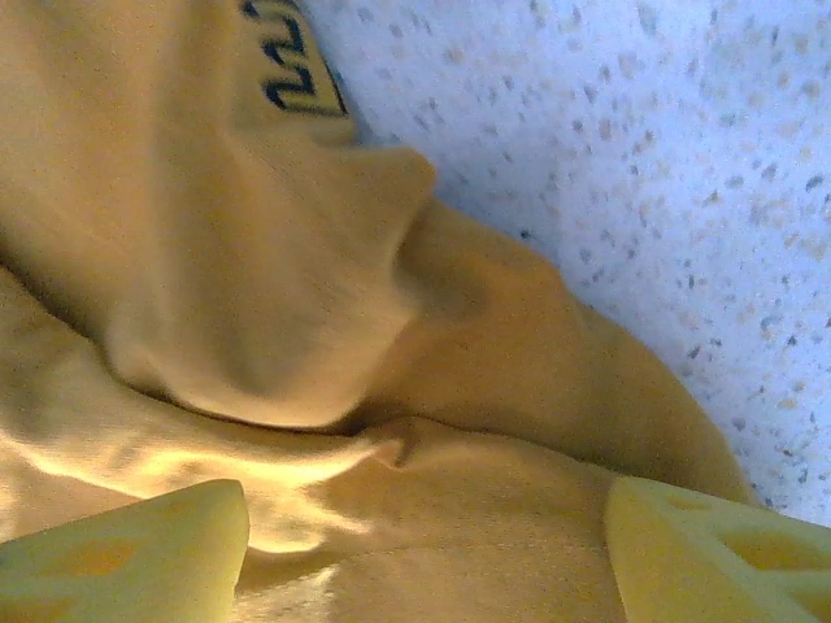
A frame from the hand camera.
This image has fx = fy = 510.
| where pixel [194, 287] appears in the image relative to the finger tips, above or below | Above. |
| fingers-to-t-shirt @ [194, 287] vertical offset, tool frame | Up by 3.2 cm. |
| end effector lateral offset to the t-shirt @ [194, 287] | Left by 4.7 cm. |
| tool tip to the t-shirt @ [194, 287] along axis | 2.6 cm. |
